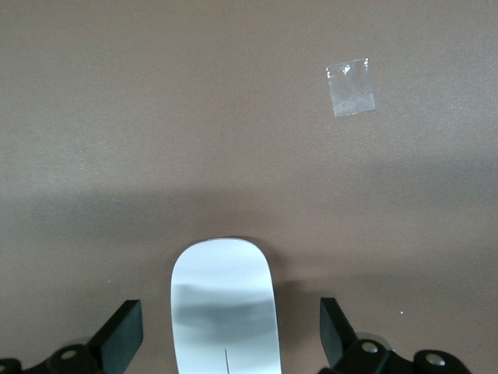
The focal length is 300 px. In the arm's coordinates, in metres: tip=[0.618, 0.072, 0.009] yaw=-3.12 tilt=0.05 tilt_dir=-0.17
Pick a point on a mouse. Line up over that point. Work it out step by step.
Mouse: at (225, 308)
Where the gripper would land: (233, 299)
Offset right in the image ≈ -0.004 m
Offset up in the image ≈ -0.006 m
Image right, in the arm's axes = (cos(yaw), sin(yaw)) = (cos(-3.12), sin(-3.12)) = (-1.000, -0.022)
Image up, in the arm's axes = (-sin(yaw), cos(yaw)) = (0.022, -1.000)
Move = offset right * image right + offset up * image up = -0.004 * (-1.000, -0.022) + (-0.006) * (0.022, -1.000) = (0.004, 0.006) m
New position = tip + move = (0.618, 0.072) + (0.004, 0.006) = (0.622, 0.078) m
Length of the move = sqrt(0.004^2 + 0.006^2) = 0.007 m
Lined up before moving (within 0.02 m)? 0.007 < 0.02, so yes
